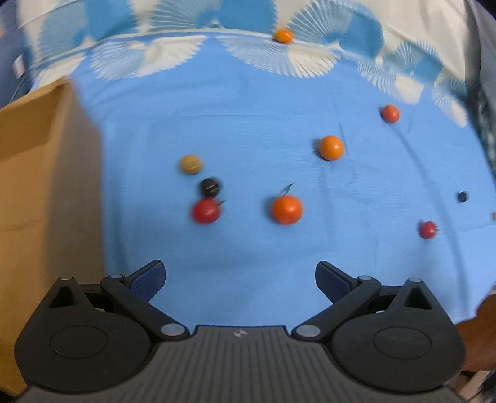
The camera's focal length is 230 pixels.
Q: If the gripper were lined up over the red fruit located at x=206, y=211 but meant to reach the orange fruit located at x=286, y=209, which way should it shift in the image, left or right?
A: right
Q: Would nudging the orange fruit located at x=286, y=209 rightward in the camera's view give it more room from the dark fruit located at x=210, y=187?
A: yes
